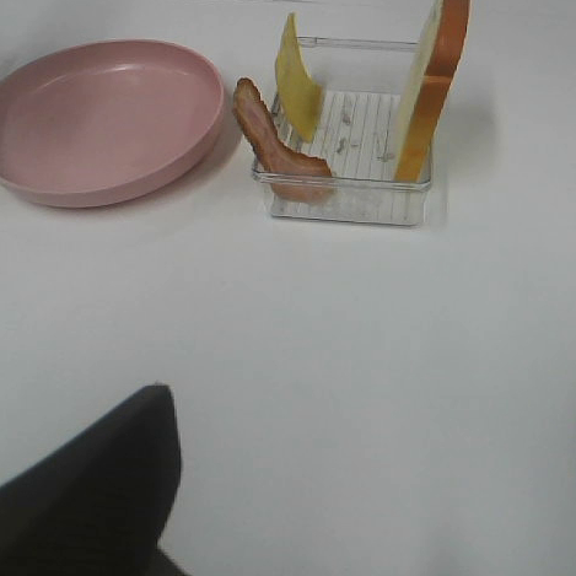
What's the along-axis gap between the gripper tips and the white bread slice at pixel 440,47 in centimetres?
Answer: Roughly 33.9 cm.
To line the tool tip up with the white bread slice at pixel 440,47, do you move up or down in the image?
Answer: Up, toward the white bread slice at pixel 440,47.
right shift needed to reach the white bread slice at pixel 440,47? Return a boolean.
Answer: True
